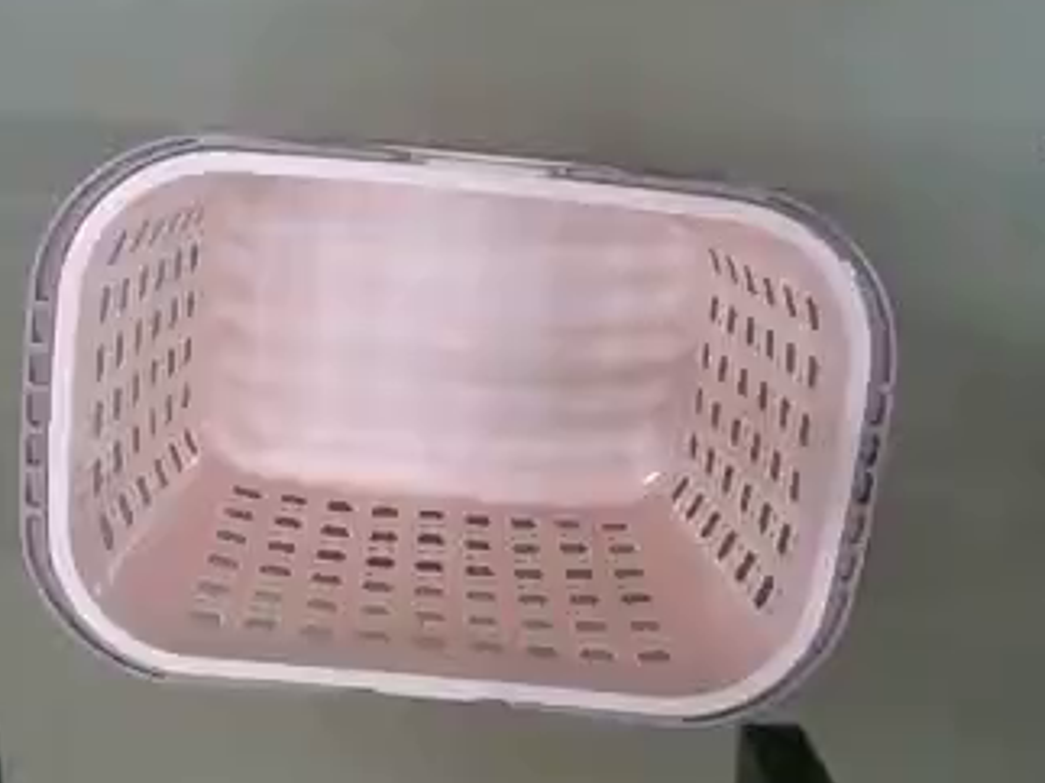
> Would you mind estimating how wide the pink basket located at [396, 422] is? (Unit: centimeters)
19.7 cm
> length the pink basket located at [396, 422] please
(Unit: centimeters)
29.6 cm
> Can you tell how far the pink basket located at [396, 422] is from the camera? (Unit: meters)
0.613 m
